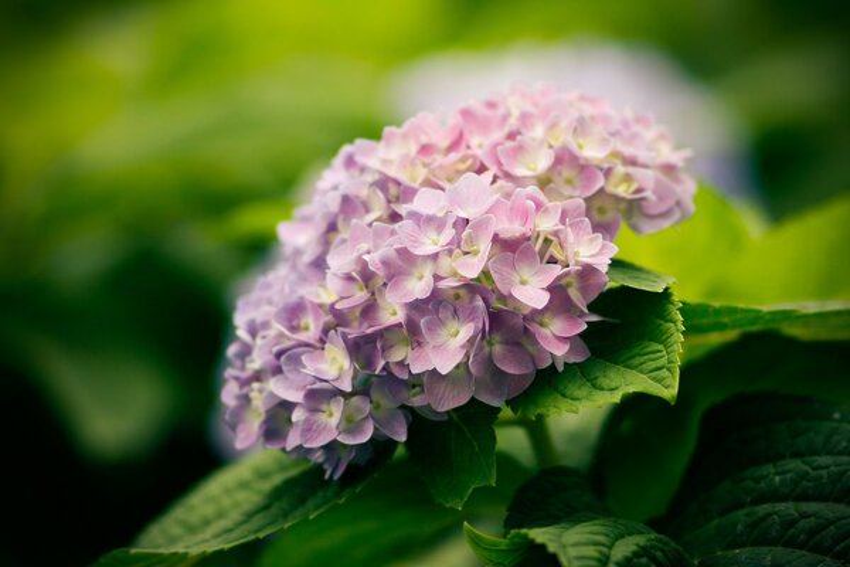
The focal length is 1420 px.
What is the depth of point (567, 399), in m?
0.402
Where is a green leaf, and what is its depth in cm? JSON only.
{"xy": [615, 357], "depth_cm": 41.3}
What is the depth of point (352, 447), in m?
0.425
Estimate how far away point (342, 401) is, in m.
0.413
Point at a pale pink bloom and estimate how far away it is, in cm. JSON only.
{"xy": [524, 275], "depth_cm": 40.5}
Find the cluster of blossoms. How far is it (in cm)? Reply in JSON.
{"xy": [444, 271], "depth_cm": 40.5}
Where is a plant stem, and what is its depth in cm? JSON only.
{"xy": [541, 442], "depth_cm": 47.2}
